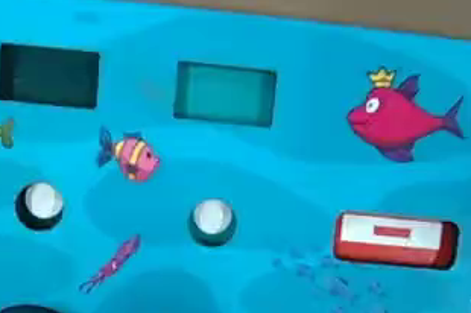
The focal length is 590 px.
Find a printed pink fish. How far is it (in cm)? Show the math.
Pixel: (135, 157)
Endpoints: (101, 151), (158, 161)
Span in pixels = √((158 - 101)² + (161 - 151)²) = 58 px
True span ≈ 1.5 cm
Distance from the camera = focal length × true span / span in pixels = 590 × 1.5 / 58 = 15.3 cm
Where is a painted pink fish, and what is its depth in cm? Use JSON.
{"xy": [388, 119], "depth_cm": 15.4}
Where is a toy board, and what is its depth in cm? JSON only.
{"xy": [257, 207], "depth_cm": 15.5}
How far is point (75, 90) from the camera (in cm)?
15.1
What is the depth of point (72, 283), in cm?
15.6
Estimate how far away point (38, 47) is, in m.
0.149
